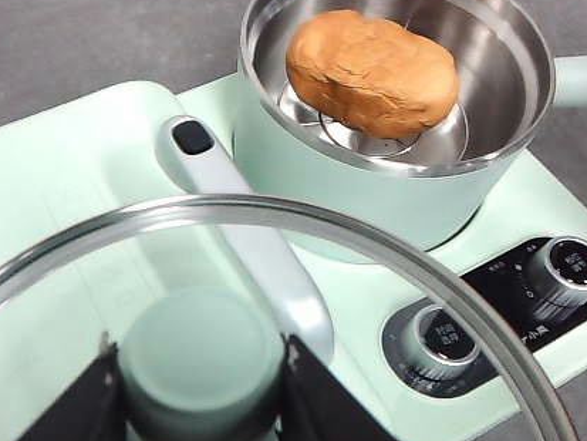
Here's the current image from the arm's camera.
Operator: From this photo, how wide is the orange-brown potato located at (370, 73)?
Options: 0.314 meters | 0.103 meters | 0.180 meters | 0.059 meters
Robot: 0.059 meters
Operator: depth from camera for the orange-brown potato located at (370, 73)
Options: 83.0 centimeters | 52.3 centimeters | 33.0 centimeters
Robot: 33.0 centimeters
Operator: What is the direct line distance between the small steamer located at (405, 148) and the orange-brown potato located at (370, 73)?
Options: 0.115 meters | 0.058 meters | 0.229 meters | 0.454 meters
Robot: 0.058 meters
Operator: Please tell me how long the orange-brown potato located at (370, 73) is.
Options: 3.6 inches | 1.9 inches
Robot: 3.6 inches
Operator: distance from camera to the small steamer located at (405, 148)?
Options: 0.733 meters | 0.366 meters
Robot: 0.366 meters
